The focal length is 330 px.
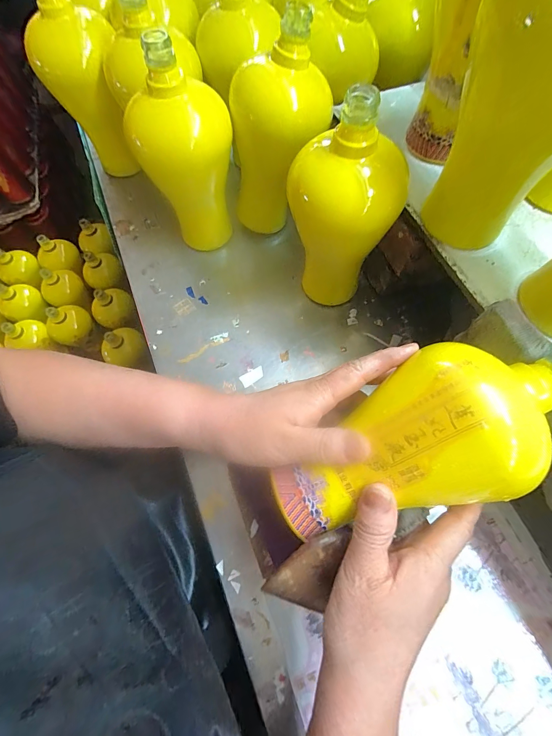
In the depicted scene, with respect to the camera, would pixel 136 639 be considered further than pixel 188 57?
No

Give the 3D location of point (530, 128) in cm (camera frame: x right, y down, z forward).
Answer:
(15.7, -14.8, 20.3)

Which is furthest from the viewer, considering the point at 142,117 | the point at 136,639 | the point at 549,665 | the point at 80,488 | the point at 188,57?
the point at 188,57

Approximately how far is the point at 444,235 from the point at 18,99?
1359 mm

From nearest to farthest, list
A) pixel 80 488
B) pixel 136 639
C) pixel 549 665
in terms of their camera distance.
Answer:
pixel 136 639 → pixel 80 488 → pixel 549 665

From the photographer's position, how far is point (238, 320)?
1.368 feet

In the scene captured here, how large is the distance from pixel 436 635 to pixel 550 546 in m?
0.146

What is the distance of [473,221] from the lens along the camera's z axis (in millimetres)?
265

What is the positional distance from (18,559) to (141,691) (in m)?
0.098

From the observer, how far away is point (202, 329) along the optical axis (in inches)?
16.32

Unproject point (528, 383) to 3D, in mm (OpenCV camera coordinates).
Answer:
(160, 10, 208)

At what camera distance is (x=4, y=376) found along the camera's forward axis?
27.1 cm

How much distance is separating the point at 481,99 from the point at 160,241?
0.404 meters

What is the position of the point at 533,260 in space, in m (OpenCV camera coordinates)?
(0.220, -0.092, 0.282)

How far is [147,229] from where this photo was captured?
0.486 metres

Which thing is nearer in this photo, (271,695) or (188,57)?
(271,695)

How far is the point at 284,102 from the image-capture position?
0.340 metres

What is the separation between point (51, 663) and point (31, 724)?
2.1 cm

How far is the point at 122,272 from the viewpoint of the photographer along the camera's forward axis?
3.039 feet

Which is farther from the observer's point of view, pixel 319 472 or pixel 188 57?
pixel 188 57

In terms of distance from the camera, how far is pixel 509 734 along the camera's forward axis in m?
0.256

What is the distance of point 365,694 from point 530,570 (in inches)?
8.63

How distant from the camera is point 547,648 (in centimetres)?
27.4
